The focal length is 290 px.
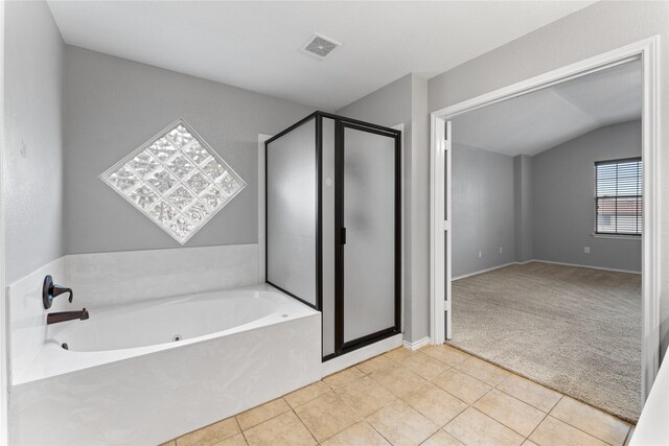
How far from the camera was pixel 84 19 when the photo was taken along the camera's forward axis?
1825 millimetres

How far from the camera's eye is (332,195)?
7.22ft

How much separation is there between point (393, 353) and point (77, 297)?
2.48m

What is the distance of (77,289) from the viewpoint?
2121mm

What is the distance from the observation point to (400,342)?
8.46ft

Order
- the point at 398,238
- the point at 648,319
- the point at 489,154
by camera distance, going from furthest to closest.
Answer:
1. the point at 489,154
2. the point at 398,238
3. the point at 648,319

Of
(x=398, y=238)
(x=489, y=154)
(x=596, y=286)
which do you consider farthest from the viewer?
(x=489, y=154)

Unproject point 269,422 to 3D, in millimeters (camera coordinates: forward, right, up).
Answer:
(1670, -379, -1158)

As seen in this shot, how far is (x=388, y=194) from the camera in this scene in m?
2.52

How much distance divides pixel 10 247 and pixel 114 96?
1.48 m

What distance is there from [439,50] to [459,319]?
105 inches

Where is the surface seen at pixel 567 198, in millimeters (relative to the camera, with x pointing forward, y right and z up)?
(6188, 4997, 517)

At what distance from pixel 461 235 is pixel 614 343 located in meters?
2.71

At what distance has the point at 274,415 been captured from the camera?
1731 millimetres

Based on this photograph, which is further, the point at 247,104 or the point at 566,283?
the point at 566,283

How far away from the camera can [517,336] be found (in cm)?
273

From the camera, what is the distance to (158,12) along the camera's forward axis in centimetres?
177

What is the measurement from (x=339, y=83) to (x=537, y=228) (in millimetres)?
6286

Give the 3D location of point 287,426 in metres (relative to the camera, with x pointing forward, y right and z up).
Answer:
(1.63, -0.26, -1.16)

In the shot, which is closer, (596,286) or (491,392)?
(491,392)

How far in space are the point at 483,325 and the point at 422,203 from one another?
5.00 ft

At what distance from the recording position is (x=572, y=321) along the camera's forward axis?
3113mm

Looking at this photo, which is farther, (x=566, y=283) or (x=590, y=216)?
(x=590, y=216)
